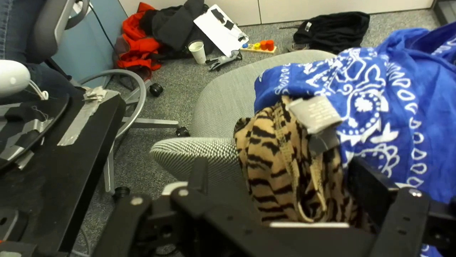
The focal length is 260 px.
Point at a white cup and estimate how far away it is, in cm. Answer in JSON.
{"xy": [197, 45], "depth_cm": 157.2}
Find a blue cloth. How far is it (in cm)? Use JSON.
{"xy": [387, 84], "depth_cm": 16.5}
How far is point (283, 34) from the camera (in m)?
1.583
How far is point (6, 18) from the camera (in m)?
0.679
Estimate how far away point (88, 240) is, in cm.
107.1
